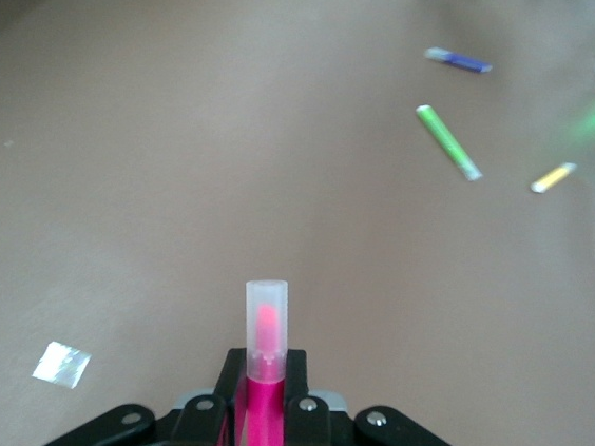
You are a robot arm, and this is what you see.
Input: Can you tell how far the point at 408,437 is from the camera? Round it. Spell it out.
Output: Ten centimetres.
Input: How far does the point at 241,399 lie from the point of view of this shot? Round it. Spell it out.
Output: Fourteen centimetres.
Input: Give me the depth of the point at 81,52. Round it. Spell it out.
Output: Forty-one centimetres.
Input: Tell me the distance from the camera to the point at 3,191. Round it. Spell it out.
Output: Thirty-three centimetres.
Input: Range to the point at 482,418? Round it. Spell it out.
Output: Forty-three centimetres.
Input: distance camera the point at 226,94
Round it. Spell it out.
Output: Forty-seven centimetres.
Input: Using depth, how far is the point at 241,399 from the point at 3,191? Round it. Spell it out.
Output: Thirty centimetres.
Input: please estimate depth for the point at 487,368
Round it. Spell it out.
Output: Forty-six centimetres.
